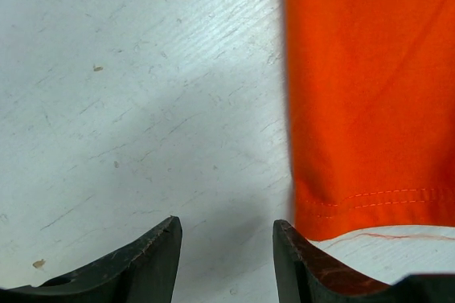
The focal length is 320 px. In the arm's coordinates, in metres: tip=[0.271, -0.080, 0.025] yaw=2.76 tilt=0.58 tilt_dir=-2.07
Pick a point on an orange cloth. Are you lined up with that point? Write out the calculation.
Orange cloth: at (393, 73)
Going straight down, the gripper lands at: (224, 214)
Error right in the picture: about 0.077 m
Error up in the picture: about 0.069 m
Picture right, in the arm's axes = (cos(yaw), sin(yaw)) = (cos(2.76), sin(2.76)) = (-0.928, 0.372)
Picture up, in the arm's axes = (-sin(yaw), cos(yaw)) = (-0.372, -0.928)
Move = error right * picture right + error up * picture up = 0.077 * (-0.928, 0.372) + 0.069 * (-0.372, -0.928) = (-0.097, -0.035) m
Target = tip + move = (0.271, -0.080) + (-0.097, -0.035) = (0.174, -0.115) m
Length of the move = sqrt((-0.097)^2 + (-0.035)^2) = 0.103 m
Lined up (within 0.02 m)? 0.103 >= 0.02, so no
